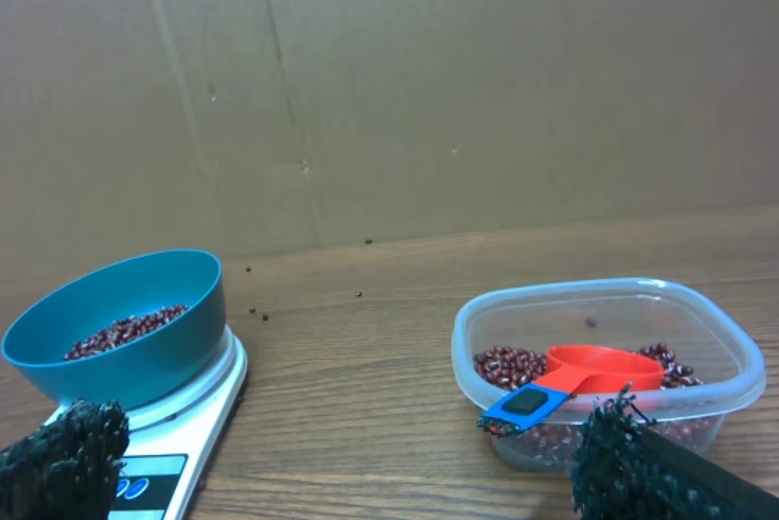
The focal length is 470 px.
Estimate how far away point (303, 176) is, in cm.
61.8
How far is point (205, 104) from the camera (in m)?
0.597
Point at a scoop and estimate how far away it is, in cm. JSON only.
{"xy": [589, 369], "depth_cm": 26.1}
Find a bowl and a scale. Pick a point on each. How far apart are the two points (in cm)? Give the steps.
Bowl: pixel (131, 374), depth ≈ 31.9 cm
Scale: pixel (179, 423), depth ≈ 34.6 cm
Difference across the image ≈ 4.9 cm
Depth difference = 34.6 − 31.9 = 2.7 cm
Straight-line distance = √(difference across the image² + depth difference²) = √(4.9² + 2.7²) = 5.6 cm
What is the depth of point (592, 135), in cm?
54.4
